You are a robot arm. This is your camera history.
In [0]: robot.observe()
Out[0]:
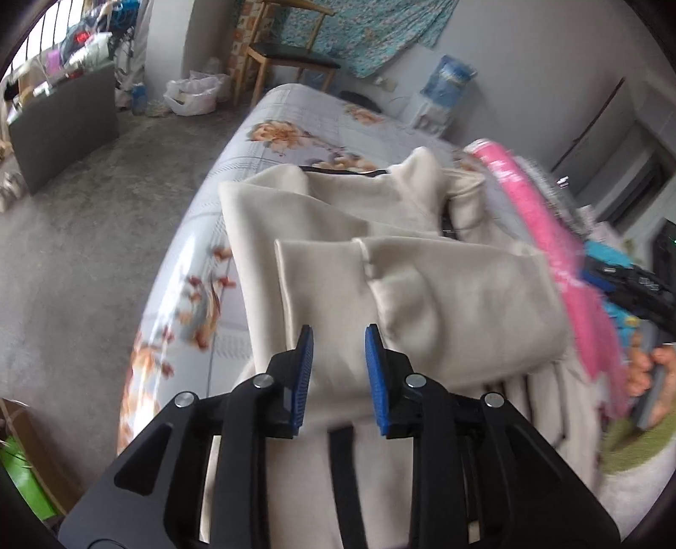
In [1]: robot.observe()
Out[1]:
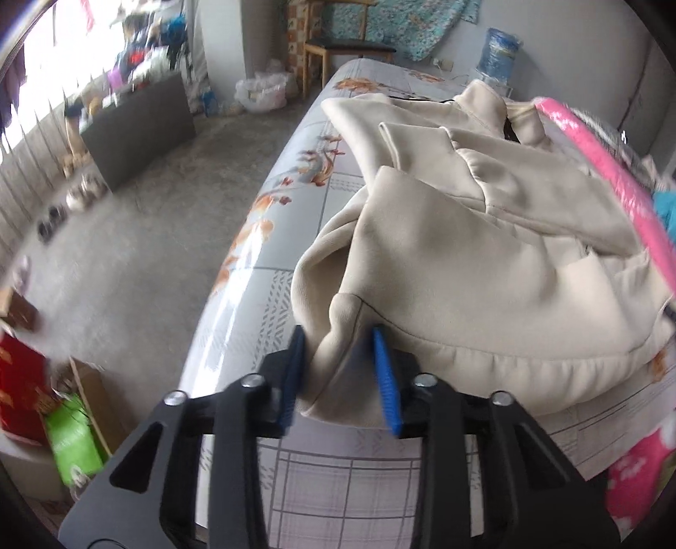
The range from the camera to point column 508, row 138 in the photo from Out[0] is 1683 millimetres.
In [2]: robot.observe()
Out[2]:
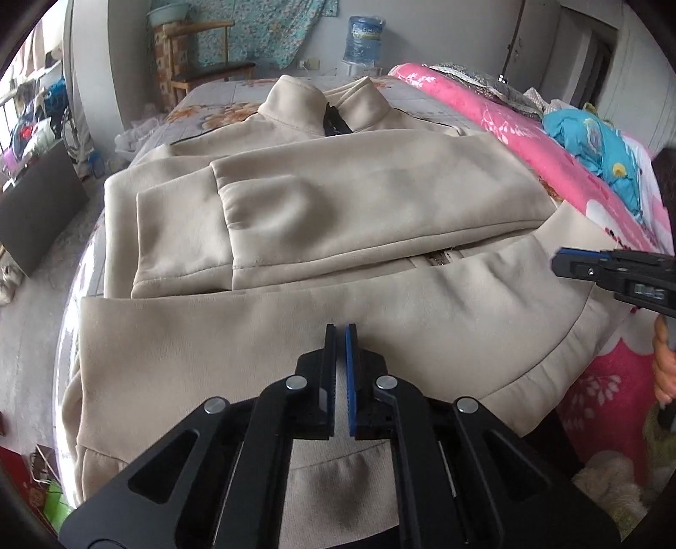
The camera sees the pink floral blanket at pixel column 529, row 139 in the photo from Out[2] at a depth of 359 millimetres.
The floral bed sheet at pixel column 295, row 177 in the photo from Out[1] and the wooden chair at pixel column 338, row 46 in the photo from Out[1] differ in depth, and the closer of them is the floral bed sheet.
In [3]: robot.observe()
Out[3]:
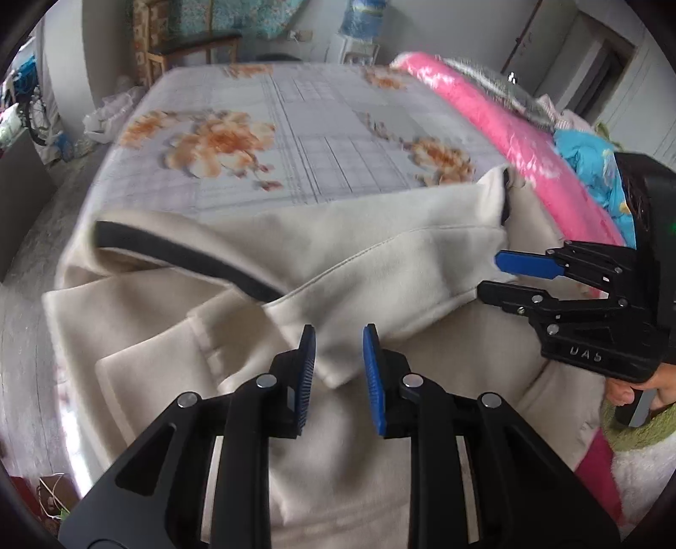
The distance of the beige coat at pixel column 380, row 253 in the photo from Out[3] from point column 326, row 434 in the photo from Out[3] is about 103 millimetres.
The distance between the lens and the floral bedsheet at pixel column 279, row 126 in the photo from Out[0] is 311 millimetres.
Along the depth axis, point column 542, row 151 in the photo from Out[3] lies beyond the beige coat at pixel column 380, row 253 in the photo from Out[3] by 242 millimetres.
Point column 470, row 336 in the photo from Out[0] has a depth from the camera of 214 millimetres.
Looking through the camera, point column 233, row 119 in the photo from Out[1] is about 1184 millimetres away.
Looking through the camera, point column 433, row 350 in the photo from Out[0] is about 186 millimetres away.
